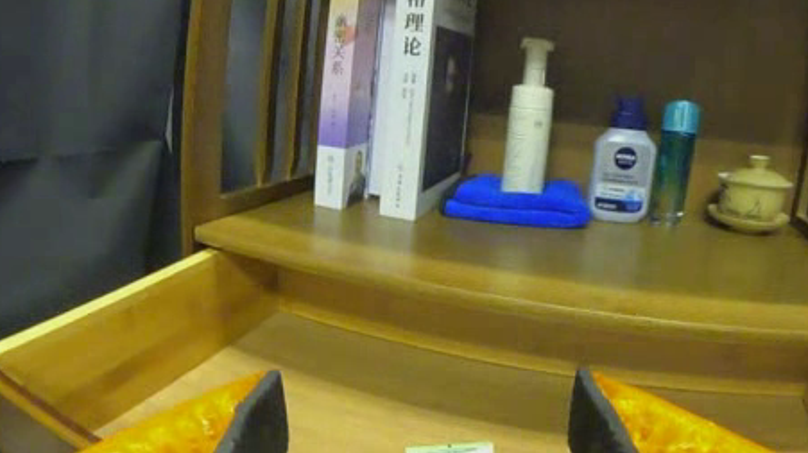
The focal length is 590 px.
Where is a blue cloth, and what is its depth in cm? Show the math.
Position in the image: (554, 210)
Opposite edges: (451, 195), (588, 206)
Apparent span = sqrt((588 - 451)^2 + (206 - 195)^2) = 137 px
True span ≈ 12.7 cm
Distance = focal length * true span / apparent span = 590 * 12.7 / 137 = 54.7 cm
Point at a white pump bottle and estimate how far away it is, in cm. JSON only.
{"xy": [531, 97], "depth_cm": 57.2}
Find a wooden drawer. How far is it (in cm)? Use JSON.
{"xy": [411, 366], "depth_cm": 45.1}
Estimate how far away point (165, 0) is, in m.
0.913
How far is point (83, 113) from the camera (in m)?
0.832
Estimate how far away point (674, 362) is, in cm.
41.8
